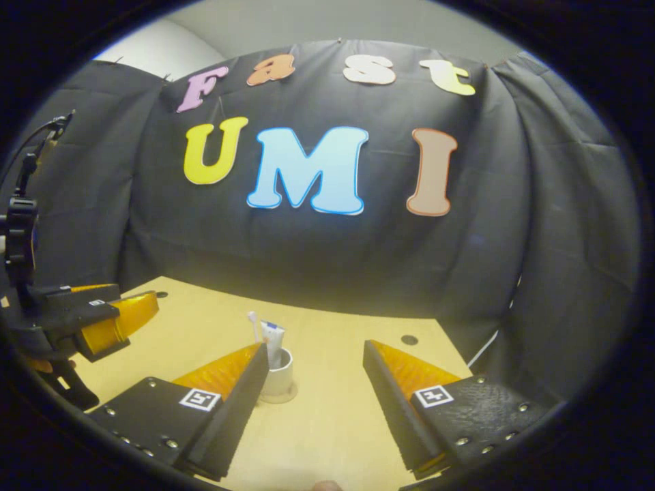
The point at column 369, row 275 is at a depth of 67.5 cm.
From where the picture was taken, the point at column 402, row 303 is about 68.1 cm away.
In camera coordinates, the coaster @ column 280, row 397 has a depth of 30.6 cm.
